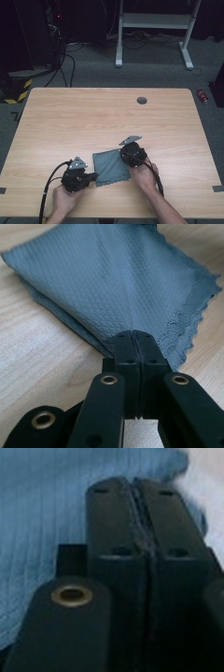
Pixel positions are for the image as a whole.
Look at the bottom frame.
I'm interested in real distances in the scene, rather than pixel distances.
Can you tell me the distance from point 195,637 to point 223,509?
62 millimetres

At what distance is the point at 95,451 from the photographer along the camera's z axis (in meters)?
0.11

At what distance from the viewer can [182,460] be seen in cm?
13.4

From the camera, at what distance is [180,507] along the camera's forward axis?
9.6cm

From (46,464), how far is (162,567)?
0.05 m

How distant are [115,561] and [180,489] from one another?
0.197 ft

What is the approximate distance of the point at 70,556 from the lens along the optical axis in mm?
87

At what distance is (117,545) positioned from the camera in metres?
0.08

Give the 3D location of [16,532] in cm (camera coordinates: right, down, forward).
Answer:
(-2.1, -0.6, 10.5)

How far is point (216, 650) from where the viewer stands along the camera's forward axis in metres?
0.07

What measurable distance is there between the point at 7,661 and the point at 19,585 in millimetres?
42

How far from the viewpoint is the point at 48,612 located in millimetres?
69

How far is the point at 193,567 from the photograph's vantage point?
0.261ft

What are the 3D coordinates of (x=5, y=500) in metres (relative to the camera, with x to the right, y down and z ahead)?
(-0.024, -0.013, 0.107)

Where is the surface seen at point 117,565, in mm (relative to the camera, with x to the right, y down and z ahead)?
(1, 1, 78)

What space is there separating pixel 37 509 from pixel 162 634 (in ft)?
0.14

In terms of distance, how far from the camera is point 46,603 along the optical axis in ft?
0.23
